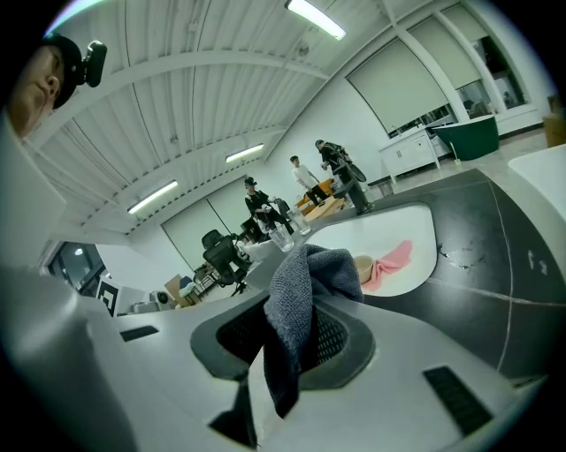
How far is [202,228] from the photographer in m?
3.87

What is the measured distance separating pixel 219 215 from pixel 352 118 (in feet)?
15.19

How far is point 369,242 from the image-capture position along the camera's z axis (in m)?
0.41

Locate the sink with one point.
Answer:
[423, 230]

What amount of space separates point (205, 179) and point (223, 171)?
0.67m

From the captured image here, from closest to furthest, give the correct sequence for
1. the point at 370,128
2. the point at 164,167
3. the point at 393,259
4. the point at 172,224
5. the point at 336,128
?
the point at 393,259 < the point at 164,167 < the point at 370,128 < the point at 336,128 < the point at 172,224

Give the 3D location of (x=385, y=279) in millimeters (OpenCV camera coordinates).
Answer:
(276, 146, 299)

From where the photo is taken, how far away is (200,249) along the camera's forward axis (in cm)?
378.1

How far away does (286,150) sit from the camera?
4096mm

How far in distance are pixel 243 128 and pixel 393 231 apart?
3521 millimetres

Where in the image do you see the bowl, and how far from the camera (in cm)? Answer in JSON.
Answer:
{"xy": [363, 265], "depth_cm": 38.6}

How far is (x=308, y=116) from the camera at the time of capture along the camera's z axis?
2999 mm

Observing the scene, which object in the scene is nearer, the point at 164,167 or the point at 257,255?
the point at 164,167

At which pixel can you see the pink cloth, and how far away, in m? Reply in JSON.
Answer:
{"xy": [392, 259], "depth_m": 0.320}

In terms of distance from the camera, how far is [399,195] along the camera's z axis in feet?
1.17

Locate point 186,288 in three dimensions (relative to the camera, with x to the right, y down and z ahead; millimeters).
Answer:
(-2645, 1696, 2953)

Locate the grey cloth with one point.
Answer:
(301, 278)

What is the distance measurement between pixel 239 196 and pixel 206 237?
3.08 metres

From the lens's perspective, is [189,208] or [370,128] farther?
[189,208]

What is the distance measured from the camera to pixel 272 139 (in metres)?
4.04

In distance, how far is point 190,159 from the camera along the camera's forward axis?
2.22m
